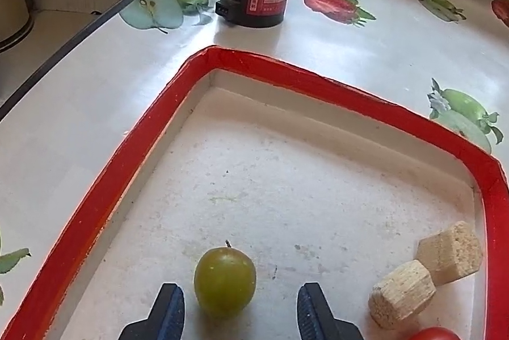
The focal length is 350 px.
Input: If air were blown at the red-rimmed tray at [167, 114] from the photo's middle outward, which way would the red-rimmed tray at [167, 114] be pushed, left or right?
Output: Left
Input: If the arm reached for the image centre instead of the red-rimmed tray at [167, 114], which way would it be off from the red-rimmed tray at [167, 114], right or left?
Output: Right
